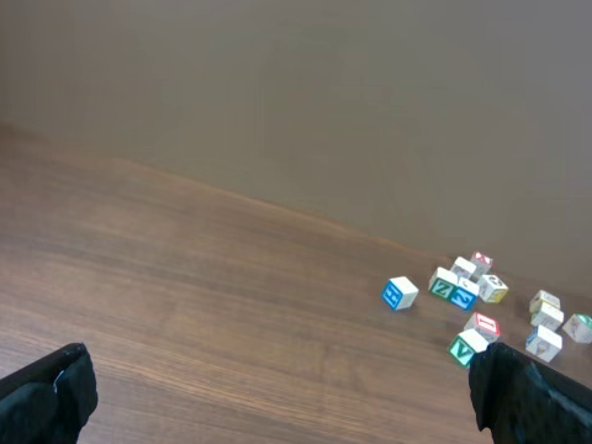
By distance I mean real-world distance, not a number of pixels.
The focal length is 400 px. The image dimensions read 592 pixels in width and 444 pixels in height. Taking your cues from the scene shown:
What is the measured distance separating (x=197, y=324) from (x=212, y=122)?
33.6 centimetres

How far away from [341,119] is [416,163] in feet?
0.451

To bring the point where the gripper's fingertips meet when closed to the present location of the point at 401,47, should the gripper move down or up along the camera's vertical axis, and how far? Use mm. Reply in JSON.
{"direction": "up", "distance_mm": 271}

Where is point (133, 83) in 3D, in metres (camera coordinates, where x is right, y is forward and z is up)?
(-0.243, 0.595, 0.208)

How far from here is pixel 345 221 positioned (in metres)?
0.685

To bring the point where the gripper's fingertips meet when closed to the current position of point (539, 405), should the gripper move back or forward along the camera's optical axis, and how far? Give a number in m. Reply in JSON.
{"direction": "back", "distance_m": 0.021}

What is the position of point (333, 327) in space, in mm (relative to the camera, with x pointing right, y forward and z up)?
(43, 460, -121)

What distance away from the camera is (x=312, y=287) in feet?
1.678

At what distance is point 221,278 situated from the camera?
0.477m

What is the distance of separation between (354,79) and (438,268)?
0.325 m

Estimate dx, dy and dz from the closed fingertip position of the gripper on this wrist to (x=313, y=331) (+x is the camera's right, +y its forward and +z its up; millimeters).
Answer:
(22, 351, -88)

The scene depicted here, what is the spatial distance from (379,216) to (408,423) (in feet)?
1.184

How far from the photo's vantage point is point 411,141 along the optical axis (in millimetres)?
608

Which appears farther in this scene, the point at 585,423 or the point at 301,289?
the point at 301,289

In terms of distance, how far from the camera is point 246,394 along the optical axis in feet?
1.160

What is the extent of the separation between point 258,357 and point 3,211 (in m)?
0.348

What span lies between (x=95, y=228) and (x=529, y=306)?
25.34 inches

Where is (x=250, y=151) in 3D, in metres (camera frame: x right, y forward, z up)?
(-0.072, 0.636, 0.113)

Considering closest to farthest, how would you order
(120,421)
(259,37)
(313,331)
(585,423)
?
(585,423) < (120,421) < (313,331) < (259,37)

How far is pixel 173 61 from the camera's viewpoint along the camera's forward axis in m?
0.576

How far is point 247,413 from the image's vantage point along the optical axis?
337 mm

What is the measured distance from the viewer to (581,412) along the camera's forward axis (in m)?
0.064

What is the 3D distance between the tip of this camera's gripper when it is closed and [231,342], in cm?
32.1

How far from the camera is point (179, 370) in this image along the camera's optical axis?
354 mm

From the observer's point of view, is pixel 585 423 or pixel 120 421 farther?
pixel 120 421

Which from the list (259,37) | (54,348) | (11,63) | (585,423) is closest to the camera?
(585,423)

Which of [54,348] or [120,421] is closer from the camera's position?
[120,421]
